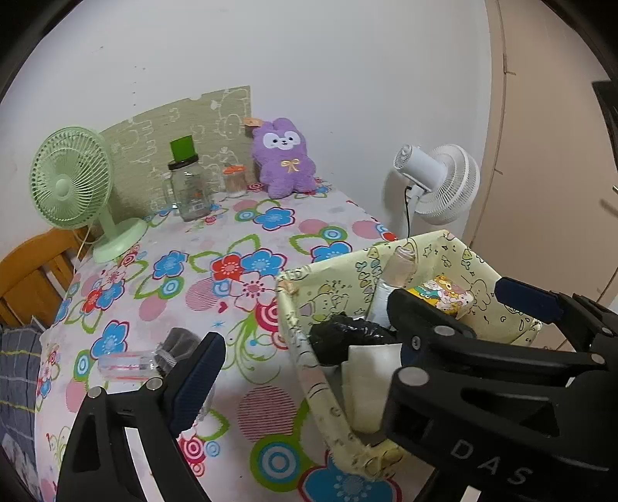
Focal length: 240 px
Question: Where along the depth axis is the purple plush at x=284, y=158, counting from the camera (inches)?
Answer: The purple plush at x=284, y=158 sits about 19.6 inches away.

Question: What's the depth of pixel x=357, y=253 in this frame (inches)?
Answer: I'd estimate 8.0 inches.

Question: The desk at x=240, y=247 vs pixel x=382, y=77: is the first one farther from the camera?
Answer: No

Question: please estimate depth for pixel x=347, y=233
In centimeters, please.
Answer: Roughly 40.6 centimeters.

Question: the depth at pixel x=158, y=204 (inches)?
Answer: Roughly 21.4 inches.

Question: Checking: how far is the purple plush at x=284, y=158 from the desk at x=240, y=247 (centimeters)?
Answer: Best guess: 24.8 centimeters.

